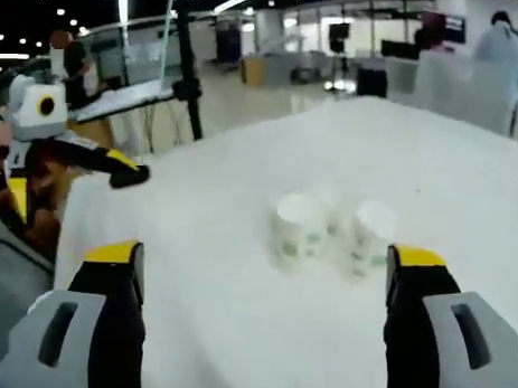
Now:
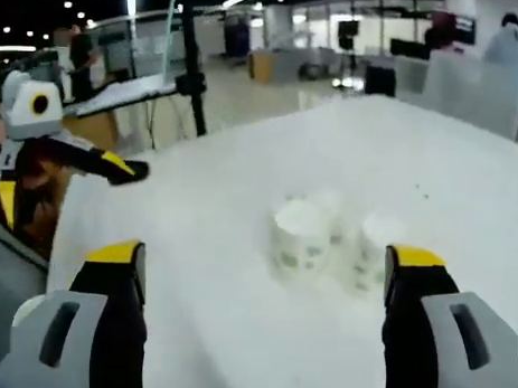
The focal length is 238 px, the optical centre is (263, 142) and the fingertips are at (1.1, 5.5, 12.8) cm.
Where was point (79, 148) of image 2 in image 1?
[85, 147]
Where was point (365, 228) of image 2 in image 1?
[360, 217]
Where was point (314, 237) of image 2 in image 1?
[313, 228]
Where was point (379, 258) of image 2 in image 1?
[375, 244]
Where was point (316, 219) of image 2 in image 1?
[313, 210]
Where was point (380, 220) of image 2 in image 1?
[374, 210]
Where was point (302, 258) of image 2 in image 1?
[302, 246]
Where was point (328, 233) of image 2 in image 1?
[325, 224]
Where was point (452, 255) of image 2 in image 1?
[447, 245]
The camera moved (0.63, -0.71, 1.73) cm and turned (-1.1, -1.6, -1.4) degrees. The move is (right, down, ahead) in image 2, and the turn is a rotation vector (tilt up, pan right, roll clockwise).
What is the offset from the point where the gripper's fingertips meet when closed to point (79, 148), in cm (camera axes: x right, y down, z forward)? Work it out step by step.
In image 1: (85, 147)
Lens distortion: too large to triangulate
Estimated depth ≈ 22.3 cm
Right of the camera ≈ -22.0 cm
Down from the camera ≈ 0.7 cm
Offset = (right, down, depth) − fingertips = (-22.0, 0.7, 22.3) − (1.1, 5.5, 12.8) = (-23.1, -4.8, 9.5) cm
Between the fingers? no
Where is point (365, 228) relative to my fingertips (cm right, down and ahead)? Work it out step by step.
In image 1: (360, 217)
Lens distortion: too large to triangulate
Estimated depth ≈ 19.0 cm
Right of the camera ≈ 9.2 cm
Down from the camera ≈ 7.8 cm
Offset = (right, down, depth) − fingertips = (9.2, 7.8, 19.0) − (1.1, 5.5, 12.8) = (8.1, 2.3, 6.2) cm
Between the fingers? no
